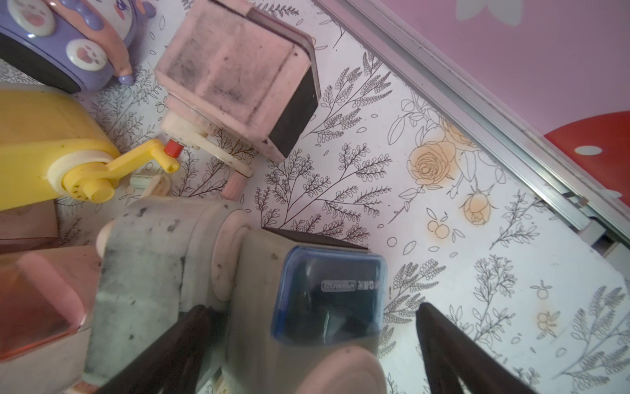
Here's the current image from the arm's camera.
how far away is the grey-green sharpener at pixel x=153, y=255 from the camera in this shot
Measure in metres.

0.108 m

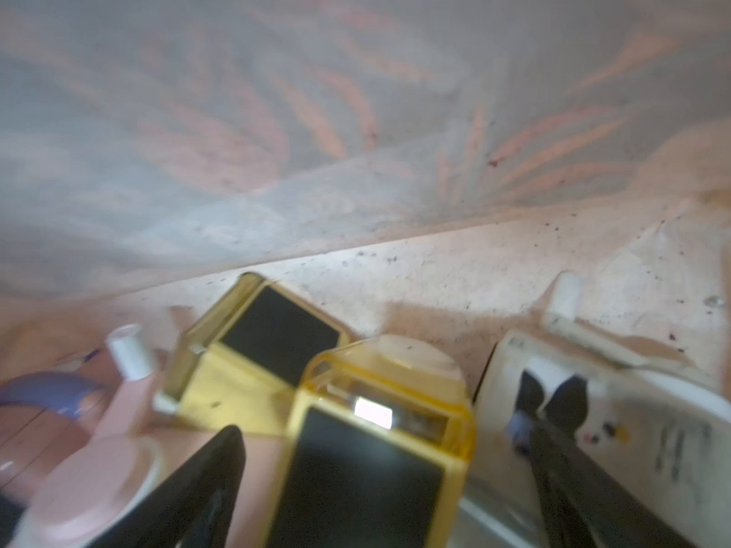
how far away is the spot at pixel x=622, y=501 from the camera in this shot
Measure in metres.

0.062 m

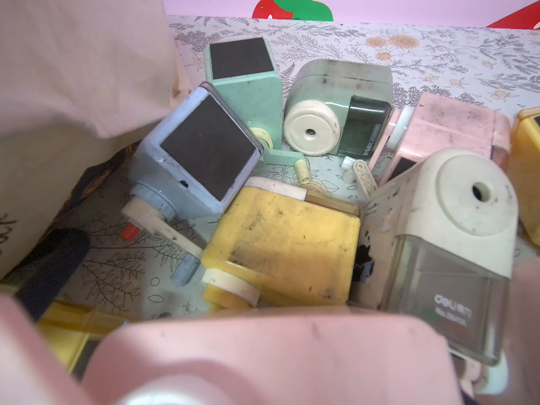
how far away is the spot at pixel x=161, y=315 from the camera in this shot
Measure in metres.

0.152 m

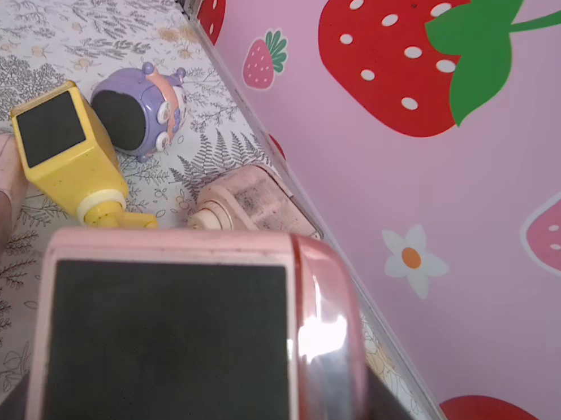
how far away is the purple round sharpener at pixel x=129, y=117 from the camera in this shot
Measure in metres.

0.280 m

